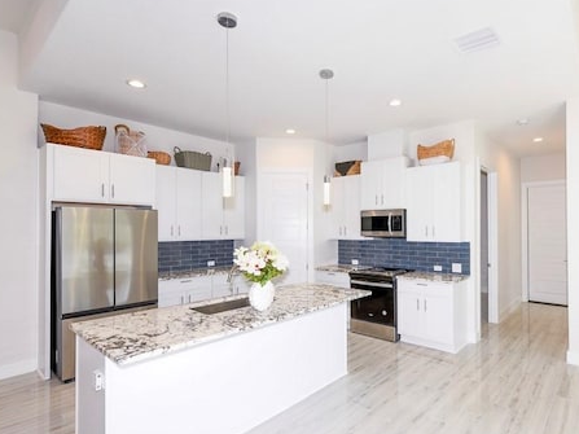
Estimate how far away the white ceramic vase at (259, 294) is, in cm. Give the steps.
Edge pixels: (260, 283), (260, 311)
Physical size ≈ 21.3 cm
Size in pixels = 311 - 283 = 28 px
Focal length ≈ 350 px
Depth = focal length · physical size / size in pixels = 350 · 21.3 / 28 = 266.2 cm
